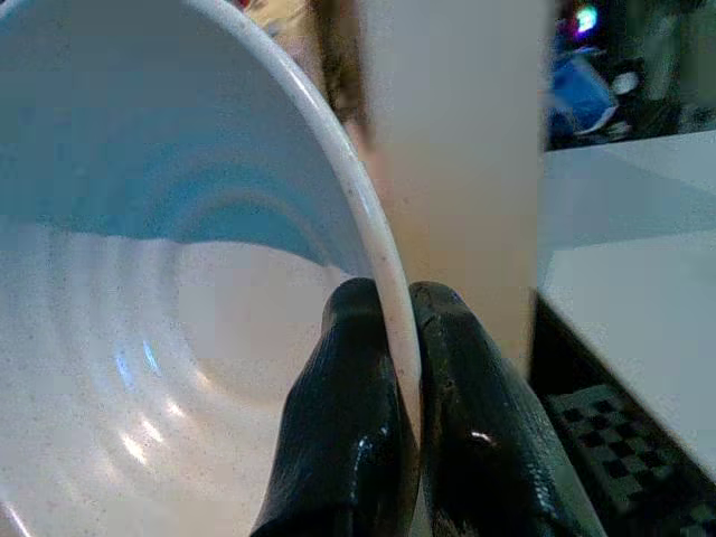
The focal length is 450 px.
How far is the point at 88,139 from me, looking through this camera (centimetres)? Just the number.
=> 12.8
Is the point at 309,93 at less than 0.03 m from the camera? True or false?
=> false
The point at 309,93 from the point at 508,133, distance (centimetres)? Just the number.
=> 21.8
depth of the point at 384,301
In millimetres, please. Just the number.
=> 67
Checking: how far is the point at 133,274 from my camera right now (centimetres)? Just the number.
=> 15.1
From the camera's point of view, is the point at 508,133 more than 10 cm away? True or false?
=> true
